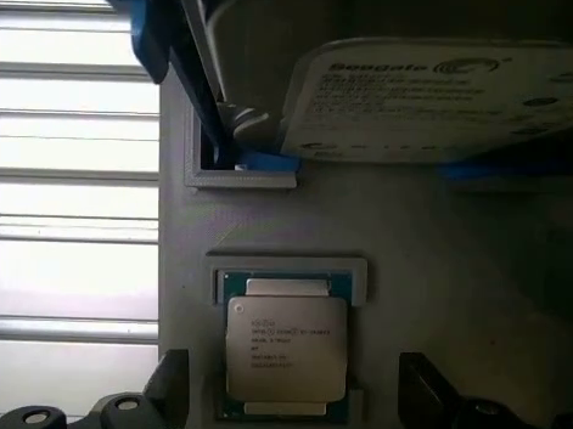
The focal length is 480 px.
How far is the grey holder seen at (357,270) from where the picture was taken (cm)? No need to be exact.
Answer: 17 cm
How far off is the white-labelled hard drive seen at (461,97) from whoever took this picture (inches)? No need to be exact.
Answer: 3 in
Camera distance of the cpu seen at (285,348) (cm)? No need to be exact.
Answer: 17 cm
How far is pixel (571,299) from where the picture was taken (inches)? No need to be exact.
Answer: 7 in
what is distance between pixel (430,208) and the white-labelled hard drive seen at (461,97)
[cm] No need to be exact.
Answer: 10 cm
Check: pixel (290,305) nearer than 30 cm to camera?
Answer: yep
